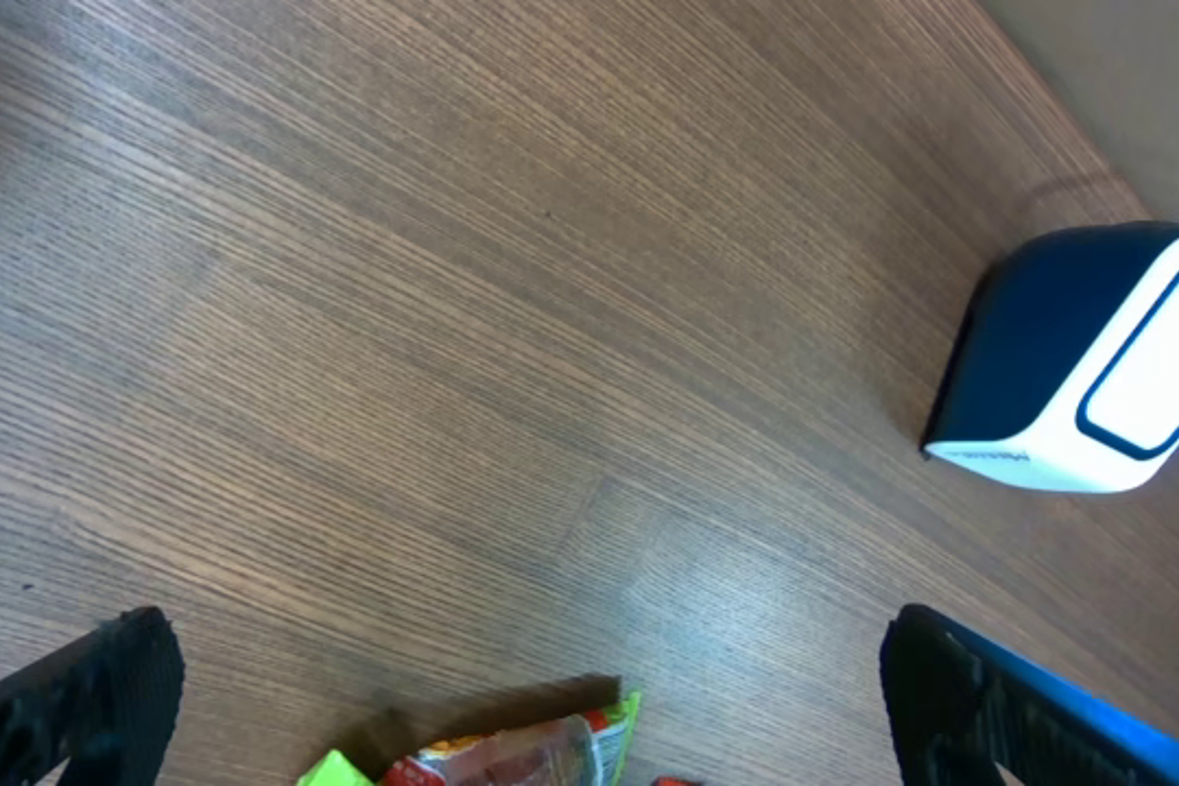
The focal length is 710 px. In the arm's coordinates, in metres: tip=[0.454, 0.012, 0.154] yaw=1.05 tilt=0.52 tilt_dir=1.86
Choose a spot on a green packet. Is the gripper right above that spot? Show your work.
Green packet: pixel (573, 749)
Spot straight below the gripper: (356, 449)
Gap right in the picture: about 0.078 m
Gap up in the picture: about -0.118 m
Picture right, in the arm's axes = (cos(yaw), sin(yaw)) = (cos(1.05), sin(1.05)) = (0.498, 0.867)
Picture up, in the arm's axes = (-sin(yaw), cos(yaw)) = (-0.867, 0.498)
Move = gap right * picture right + gap up * picture up = 0.078 * (0.498, 0.867) + (-0.118) * (-0.867, 0.498) = (0.141, 0.009) m
Goal = tip + move = (0.454, 0.012) + (0.141, 0.009) = (0.595, 0.021) m
Length of the move = sqrt(0.141^2 + 0.009^2) = 0.141 m
Lined up (within 0.02 m)? 0.141 >= 0.02, so no
